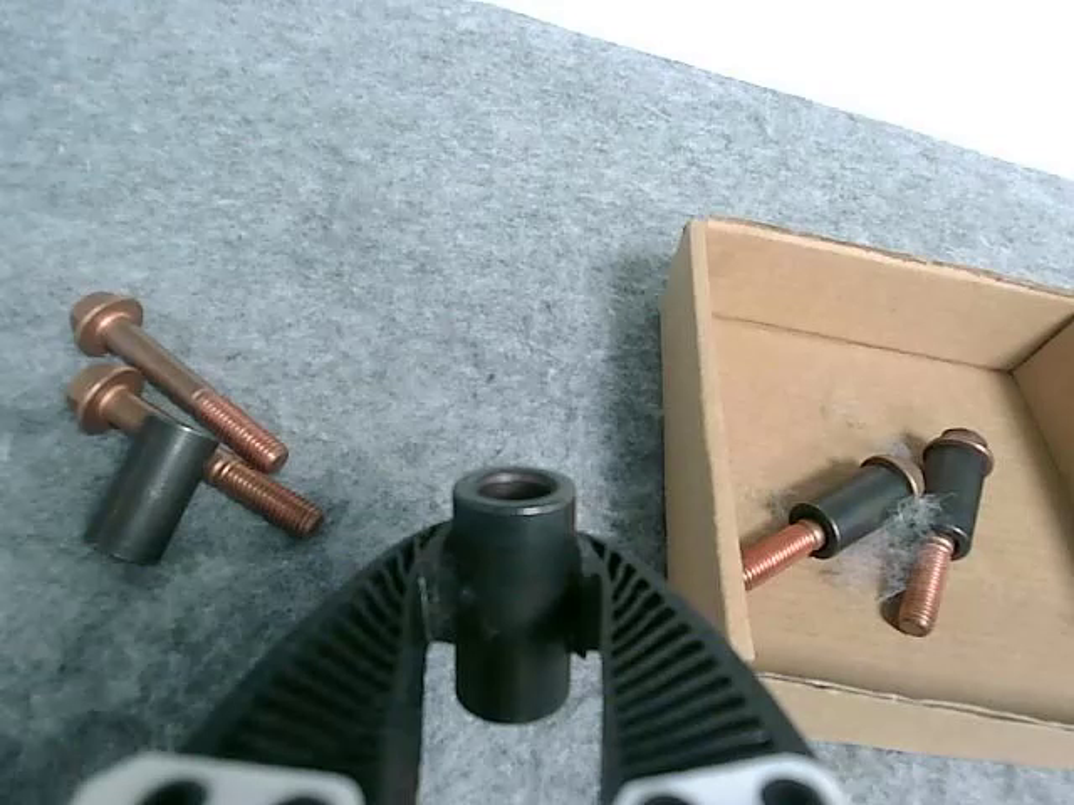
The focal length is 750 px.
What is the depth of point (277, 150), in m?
0.290
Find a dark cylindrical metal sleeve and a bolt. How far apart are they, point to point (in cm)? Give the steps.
Dark cylindrical metal sleeve: at (131, 527), depth ≈ 17.6 cm
Bolt: at (106, 319), depth ≈ 21.1 cm
Gap across the image ≈ 5.8 cm
Depth gap = 21.1 − 17.6 = 3.5 cm
Straight-line distance = √(gap across the image² + depth gap²) = √(5.8² + 3.5²) = 6.8 cm
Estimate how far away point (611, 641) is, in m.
0.098
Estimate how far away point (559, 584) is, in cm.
11.4
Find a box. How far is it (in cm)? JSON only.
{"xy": [814, 353], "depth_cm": 27.9}
